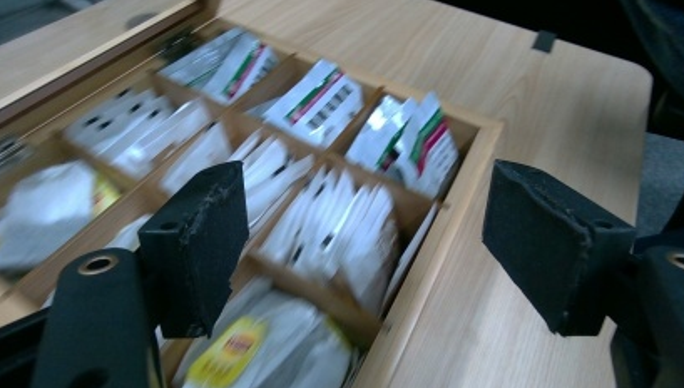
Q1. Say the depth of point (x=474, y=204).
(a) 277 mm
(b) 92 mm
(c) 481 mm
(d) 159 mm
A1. (a) 277 mm

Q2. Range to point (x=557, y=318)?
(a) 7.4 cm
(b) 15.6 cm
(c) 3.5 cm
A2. (a) 7.4 cm

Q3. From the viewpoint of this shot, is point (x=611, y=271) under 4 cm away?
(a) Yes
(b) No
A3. (b) No

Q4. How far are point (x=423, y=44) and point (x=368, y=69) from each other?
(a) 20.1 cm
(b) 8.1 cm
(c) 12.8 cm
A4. (b) 8.1 cm

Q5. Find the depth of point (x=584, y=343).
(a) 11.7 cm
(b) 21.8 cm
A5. (b) 21.8 cm

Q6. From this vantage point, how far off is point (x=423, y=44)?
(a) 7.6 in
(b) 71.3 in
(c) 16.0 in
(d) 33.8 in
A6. (c) 16.0 in

